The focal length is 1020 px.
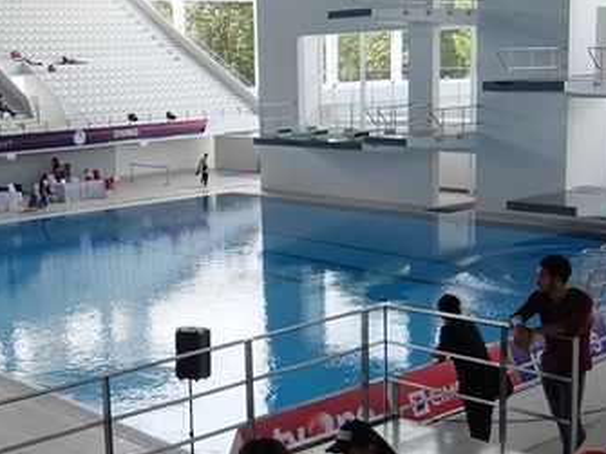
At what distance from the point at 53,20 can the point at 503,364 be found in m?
28.7

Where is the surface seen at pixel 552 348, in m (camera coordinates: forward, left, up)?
(6.53, -1.54, -0.76)

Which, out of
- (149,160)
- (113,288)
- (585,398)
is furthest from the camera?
(149,160)

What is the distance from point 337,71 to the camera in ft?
113

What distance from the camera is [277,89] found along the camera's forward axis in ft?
83.9

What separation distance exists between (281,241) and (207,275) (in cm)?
321

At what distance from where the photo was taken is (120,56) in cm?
3202

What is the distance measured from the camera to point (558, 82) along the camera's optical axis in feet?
61.8

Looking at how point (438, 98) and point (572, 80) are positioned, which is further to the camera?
point (438, 98)

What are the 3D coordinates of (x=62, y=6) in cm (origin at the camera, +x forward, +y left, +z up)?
(3312, 792, 728)

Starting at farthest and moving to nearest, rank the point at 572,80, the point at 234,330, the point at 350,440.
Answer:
the point at 572,80 → the point at 234,330 → the point at 350,440

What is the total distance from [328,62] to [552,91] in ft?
44.4

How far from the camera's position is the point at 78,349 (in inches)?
496

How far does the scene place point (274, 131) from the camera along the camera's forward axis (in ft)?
82.3

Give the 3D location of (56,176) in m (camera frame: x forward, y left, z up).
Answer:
(25.71, 6.30, 1.30)

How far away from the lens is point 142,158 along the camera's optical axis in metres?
30.1

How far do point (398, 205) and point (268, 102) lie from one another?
4.72 metres

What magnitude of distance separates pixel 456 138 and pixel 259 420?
1514 centimetres

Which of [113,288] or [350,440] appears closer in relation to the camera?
[350,440]

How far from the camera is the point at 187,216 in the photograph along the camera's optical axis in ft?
75.4

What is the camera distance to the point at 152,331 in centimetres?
1339

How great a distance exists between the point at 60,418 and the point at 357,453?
21.0 ft

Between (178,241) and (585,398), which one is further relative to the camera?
(178,241)
